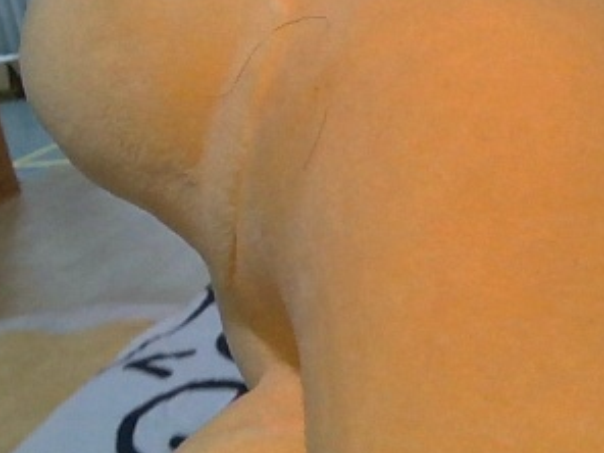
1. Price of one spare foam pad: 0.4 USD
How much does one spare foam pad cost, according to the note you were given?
0.4 USD
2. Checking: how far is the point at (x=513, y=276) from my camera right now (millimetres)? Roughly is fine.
62 millimetres
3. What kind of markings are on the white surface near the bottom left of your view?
bold black curved lines
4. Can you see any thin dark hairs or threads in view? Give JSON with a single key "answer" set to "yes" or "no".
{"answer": "yes"}
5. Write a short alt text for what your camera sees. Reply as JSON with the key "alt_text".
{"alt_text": "Close-up of a smooth, rounded orange-tan object with a crease, above a white surface with black markings"}
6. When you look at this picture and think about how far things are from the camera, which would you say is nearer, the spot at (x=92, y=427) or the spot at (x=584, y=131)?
The spot at (x=584, y=131)
